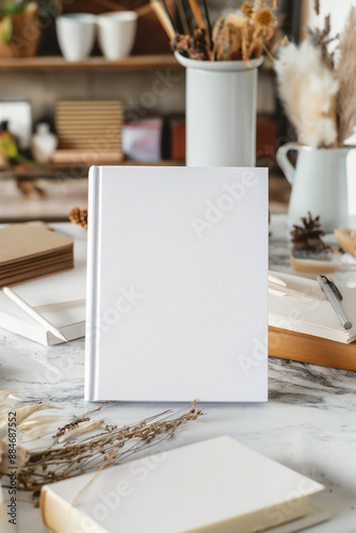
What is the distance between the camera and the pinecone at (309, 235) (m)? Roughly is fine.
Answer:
about 1.6 m
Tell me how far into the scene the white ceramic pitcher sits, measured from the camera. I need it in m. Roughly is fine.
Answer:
about 1.6 m
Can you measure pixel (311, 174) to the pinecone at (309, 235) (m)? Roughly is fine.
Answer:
about 0.1 m
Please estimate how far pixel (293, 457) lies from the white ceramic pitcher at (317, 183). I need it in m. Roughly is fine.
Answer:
about 0.6 m
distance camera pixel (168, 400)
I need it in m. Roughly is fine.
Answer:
about 1.1 m
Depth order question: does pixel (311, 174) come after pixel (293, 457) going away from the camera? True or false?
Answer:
true
